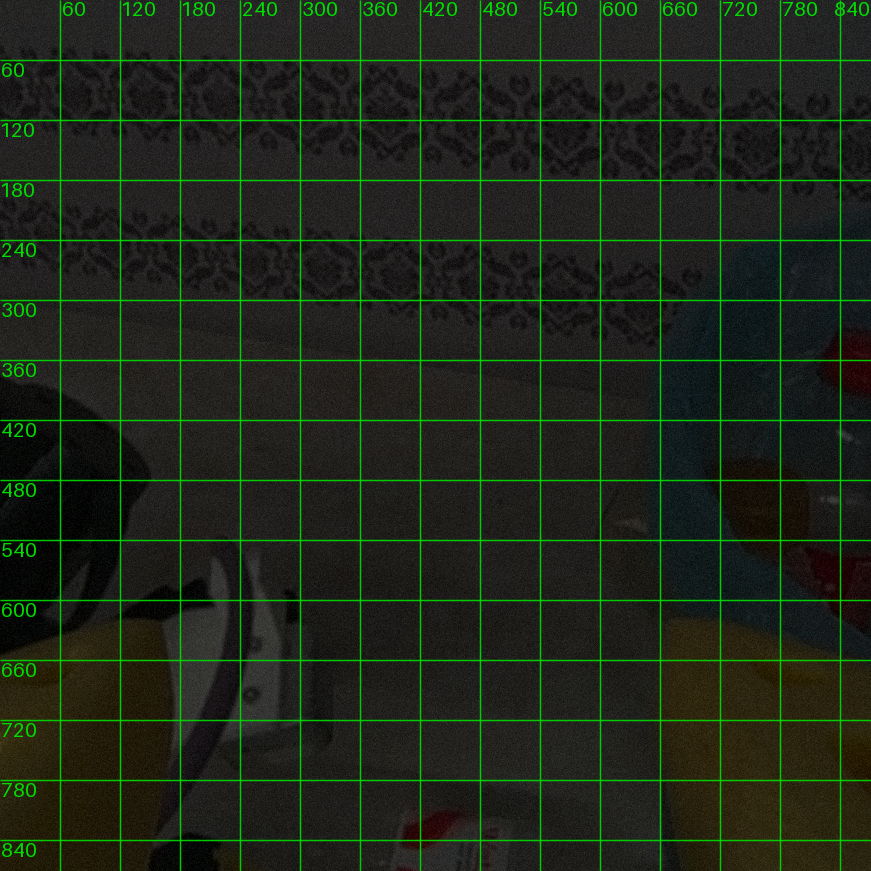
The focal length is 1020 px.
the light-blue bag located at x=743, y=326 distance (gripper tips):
30.6 centimetres
